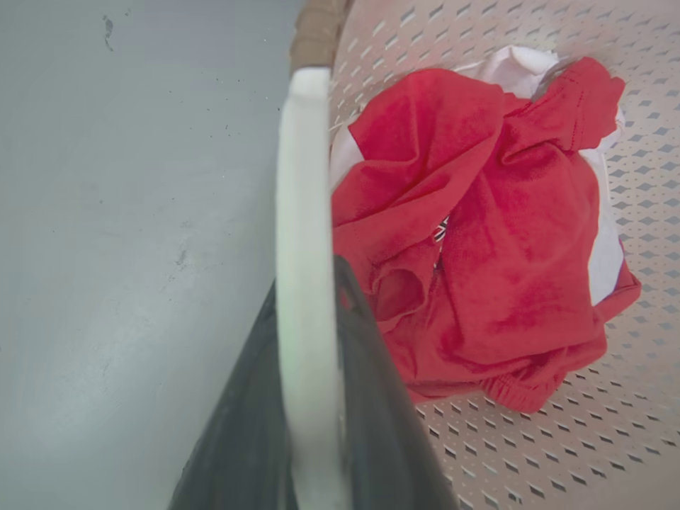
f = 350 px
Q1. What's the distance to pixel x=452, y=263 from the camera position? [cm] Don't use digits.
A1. twenty-three centimetres

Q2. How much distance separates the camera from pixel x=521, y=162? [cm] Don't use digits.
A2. twenty-three centimetres

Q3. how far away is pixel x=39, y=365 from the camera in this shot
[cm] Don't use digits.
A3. thirty-one centimetres

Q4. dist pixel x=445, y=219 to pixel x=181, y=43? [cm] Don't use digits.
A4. forty-two centimetres

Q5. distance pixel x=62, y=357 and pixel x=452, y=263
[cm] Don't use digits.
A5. thirty-five centimetres

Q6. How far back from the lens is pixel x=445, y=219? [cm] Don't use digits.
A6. twenty-two centimetres

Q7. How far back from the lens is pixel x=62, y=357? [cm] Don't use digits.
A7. thirty-one centimetres

